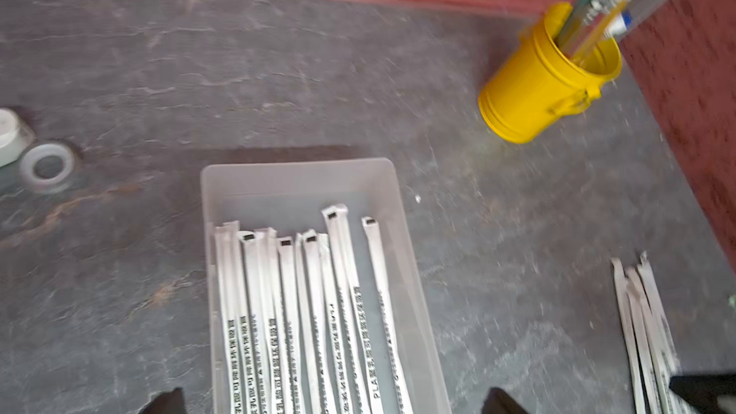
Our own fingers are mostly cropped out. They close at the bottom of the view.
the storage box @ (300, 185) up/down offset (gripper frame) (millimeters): 36 down
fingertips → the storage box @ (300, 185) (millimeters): 252
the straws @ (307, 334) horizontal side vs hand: left
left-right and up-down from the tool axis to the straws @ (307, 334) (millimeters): 20 left, then 131 down
